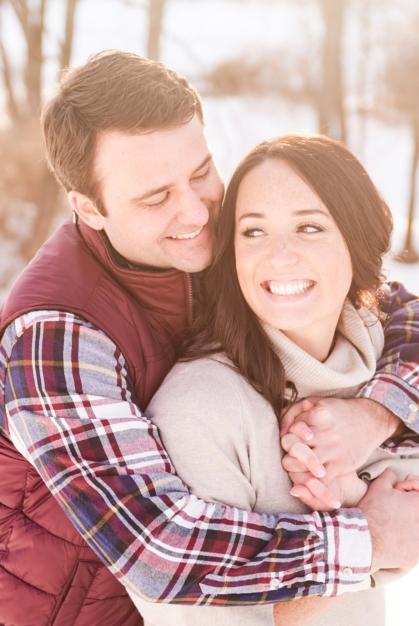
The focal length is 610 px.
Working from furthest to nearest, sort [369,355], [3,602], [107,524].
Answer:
[369,355]
[3,602]
[107,524]

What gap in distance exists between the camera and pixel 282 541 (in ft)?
4.21

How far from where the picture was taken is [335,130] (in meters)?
7.96

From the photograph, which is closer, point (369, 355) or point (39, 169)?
point (369, 355)

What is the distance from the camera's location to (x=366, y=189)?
1651mm

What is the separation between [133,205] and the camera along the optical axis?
1712mm

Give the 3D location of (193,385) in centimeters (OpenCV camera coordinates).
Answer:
(-4, 17, 144)

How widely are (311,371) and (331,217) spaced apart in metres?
0.41

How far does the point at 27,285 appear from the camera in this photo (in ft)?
4.71

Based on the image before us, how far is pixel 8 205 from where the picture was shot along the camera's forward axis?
8655mm

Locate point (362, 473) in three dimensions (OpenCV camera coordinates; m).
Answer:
(0.41, 0.43, 1.63)

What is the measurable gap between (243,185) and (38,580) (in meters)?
1.13

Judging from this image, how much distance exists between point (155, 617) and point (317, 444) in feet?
1.75

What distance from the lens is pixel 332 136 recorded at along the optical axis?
24.2 feet

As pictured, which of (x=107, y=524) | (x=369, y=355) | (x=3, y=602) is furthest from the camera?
(x=369, y=355)

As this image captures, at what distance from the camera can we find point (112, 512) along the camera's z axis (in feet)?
4.09

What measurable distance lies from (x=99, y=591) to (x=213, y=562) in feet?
1.36

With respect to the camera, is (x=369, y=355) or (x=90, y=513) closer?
(x=90, y=513)

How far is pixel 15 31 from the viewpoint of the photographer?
1520cm

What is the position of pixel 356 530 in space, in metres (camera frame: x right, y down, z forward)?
(0.33, 0.49, 1.36)

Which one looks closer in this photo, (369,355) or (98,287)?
(98,287)

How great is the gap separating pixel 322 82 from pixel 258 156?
587 cm

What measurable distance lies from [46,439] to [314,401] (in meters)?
0.72
